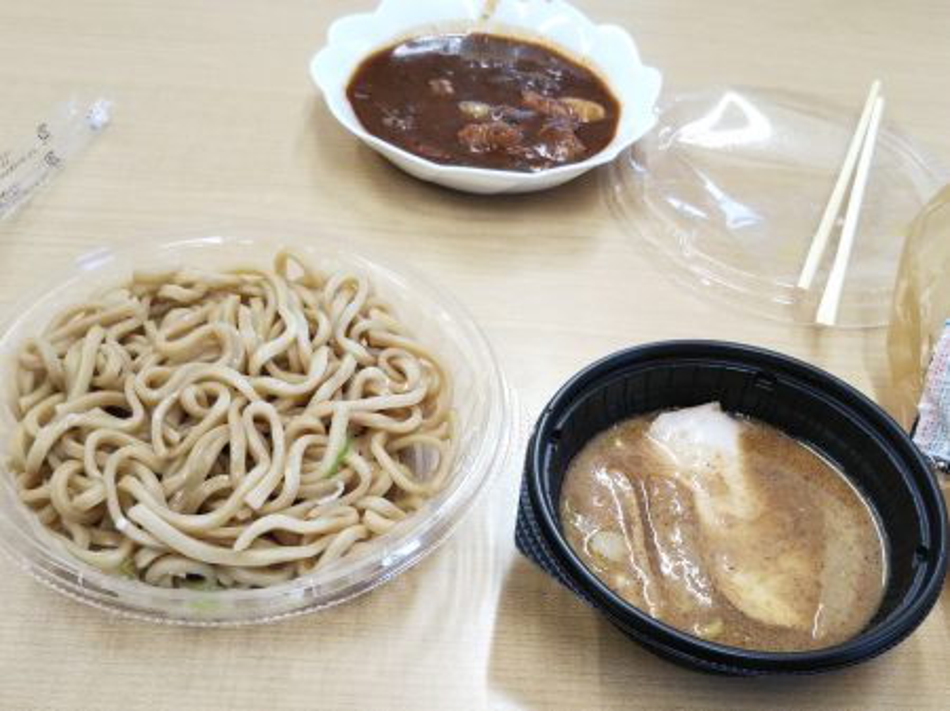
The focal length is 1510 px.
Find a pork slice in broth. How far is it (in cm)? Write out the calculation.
Location: (742, 520)
Endpoints: (674, 412), (809, 629)
Span in pixels = √((809 − 674)² + (629 − 412)²) = 256 px
Real span ≈ 11.2 cm
Distance from the camera = focal length × real span / span in pixels = 1510 × 11.2 / 256 = 66.1 cm
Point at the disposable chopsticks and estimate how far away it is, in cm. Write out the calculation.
Location: (849, 222)
Endpoints: (824, 323), (881, 98)
Span in pixels = √((881 − 824)² + (323 − 98)²) = 232 px
Real span ≈ 12.3 cm
Distance from the camera = focal length × real span / span in pixels = 1510 × 12.3 / 232 = 80.1 cm
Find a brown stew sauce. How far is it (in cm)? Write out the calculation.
Location: (484, 102)
Endpoints: (347, 87), (617, 119)
Span in pixels = √((617 − 347)² + (119 − 87)²) = 272 px
Real span ≈ 16.0 cm
Distance from the camera = focal length × real span / span in pixels = 1510 × 16.0 / 272 = 88.8 cm
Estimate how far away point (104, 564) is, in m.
0.63
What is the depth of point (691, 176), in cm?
88.7
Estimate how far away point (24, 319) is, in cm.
71.5
